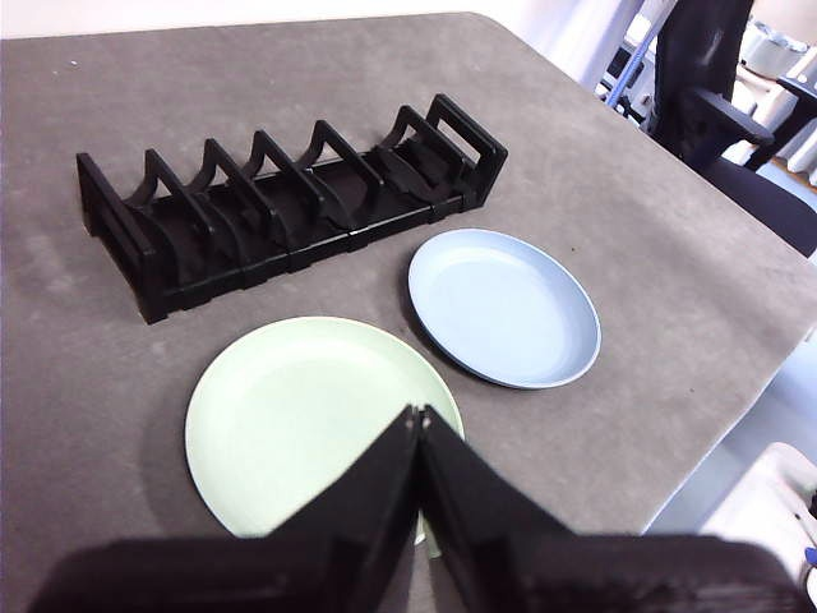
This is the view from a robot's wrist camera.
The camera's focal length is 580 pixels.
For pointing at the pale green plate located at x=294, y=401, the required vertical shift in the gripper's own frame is down.
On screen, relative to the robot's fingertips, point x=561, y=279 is higher.
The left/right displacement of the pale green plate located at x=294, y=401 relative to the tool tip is 96 millimeters left.
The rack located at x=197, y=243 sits 410 millimeters from the gripper's fingertips.
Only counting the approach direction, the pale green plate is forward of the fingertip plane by 278 millimeters.
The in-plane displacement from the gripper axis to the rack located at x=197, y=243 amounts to 186 millimeters left and 49 millimeters down.
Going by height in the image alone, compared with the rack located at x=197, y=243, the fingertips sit lower.
